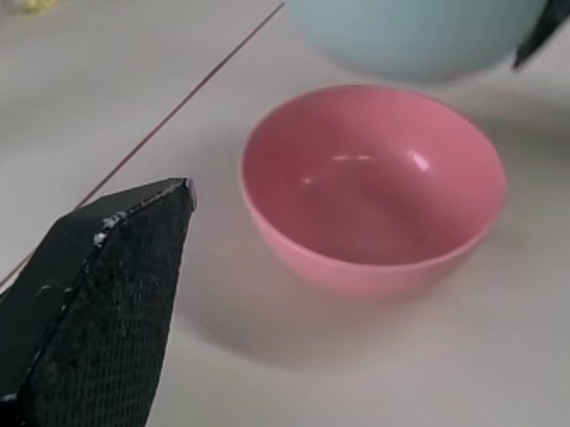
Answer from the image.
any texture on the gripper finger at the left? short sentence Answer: Yes, its inner face has a fine grid-like texture.
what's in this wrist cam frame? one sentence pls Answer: A pink bowl sits on a white surface with a pale blue-green rounded object above it at the top edge and dark gripper fingers at the sides.
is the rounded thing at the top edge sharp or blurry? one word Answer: Blurry
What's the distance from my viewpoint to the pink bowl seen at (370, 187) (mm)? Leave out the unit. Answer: 357
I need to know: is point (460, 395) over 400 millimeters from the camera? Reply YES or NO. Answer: NO
